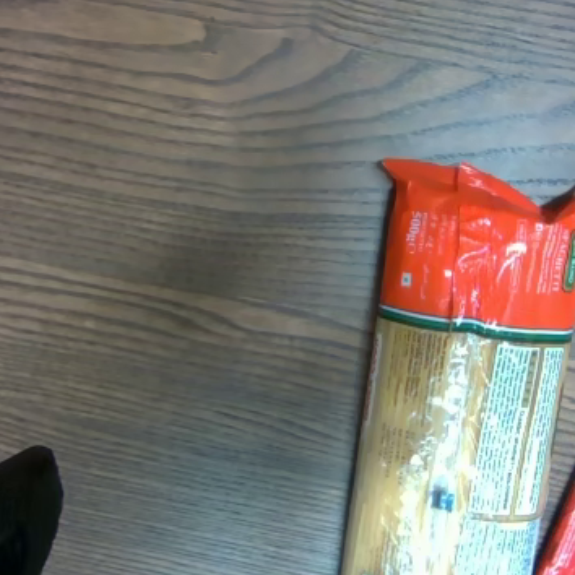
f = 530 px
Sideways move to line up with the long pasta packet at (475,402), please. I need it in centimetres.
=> It's 5.9 centimetres right.
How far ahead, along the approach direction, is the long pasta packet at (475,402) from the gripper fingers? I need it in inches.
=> The long pasta packet at (475,402): 4.0 inches.
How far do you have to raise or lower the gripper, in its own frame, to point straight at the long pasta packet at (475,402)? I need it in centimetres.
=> The gripper should go 6.3 centimetres down.
